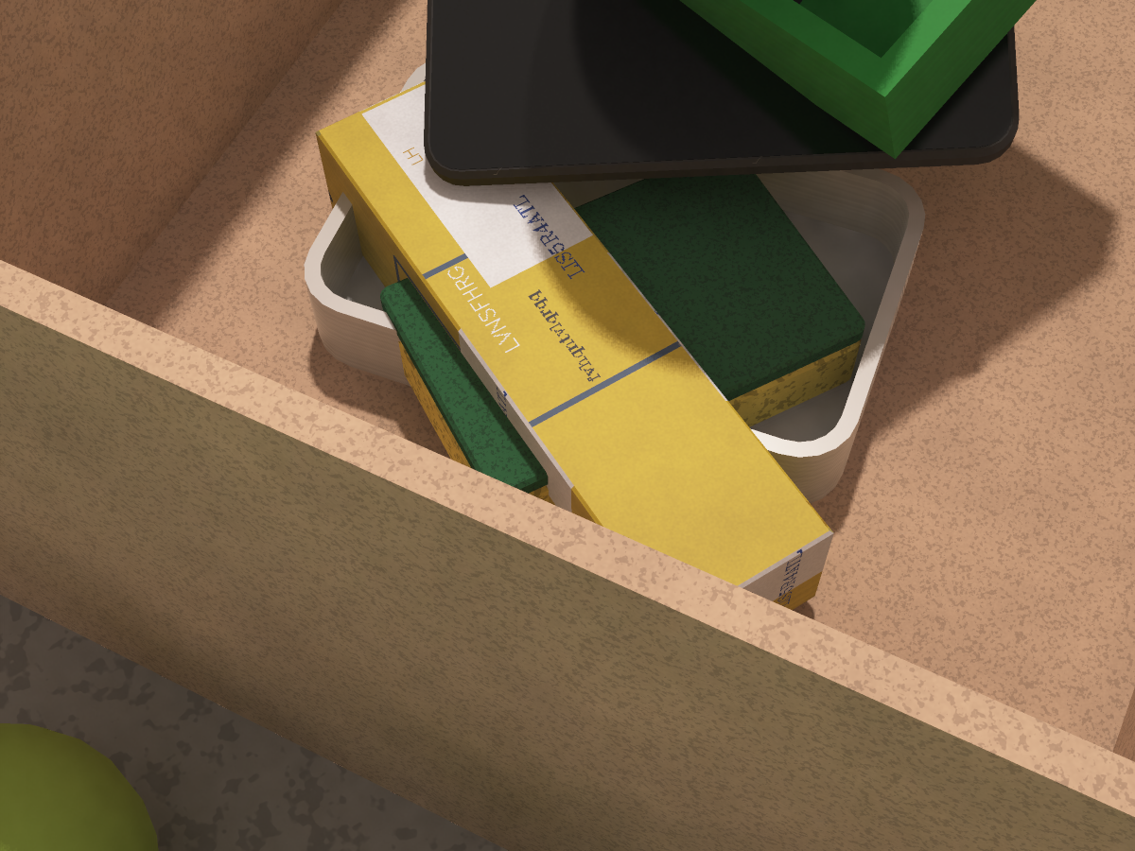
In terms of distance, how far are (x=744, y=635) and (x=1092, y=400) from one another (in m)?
0.24

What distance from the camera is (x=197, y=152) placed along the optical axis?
451mm

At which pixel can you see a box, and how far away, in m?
(576, 359), 0.381 m

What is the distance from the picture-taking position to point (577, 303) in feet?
1.28

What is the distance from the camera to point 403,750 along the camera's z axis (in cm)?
33.4

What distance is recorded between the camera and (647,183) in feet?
1.38

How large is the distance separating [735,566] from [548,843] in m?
0.07

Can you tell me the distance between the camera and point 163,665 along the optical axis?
1.232ft

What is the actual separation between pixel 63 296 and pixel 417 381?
17.3 centimetres

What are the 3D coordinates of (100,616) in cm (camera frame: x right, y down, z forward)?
(-10.8, 4.4, 36.6)

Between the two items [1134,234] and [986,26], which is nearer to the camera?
[986,26]

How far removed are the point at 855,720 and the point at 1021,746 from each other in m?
0.02

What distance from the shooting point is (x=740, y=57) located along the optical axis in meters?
0.40

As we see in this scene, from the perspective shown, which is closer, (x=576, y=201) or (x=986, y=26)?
(x=986, y=26)

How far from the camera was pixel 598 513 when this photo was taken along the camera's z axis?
0.36 meters

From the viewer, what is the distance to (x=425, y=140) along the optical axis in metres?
0.41

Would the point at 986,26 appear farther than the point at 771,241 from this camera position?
No

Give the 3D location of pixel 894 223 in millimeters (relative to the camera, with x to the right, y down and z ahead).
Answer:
(89, -55, 431)
